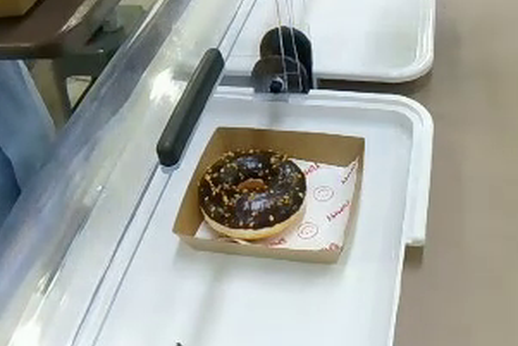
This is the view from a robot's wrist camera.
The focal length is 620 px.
Not the length, the width: how wide is the chocolate donut near (253, 188)?
About 9.5 cm.
what is distance of the white plastic display tray near (372, 21) to the camera
Looks like 77.6 cm.
Estimate the distance from the camera to the chocolate donut near (253, 188).
Its depth is about 54.3 cm.
